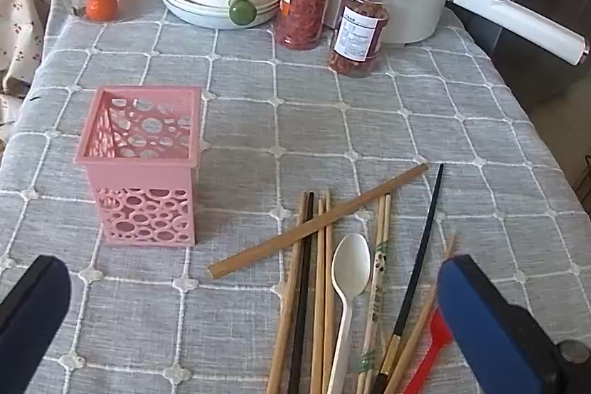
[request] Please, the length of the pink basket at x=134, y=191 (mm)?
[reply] 117 millimetres
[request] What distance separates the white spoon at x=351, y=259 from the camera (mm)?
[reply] 327 millimetres
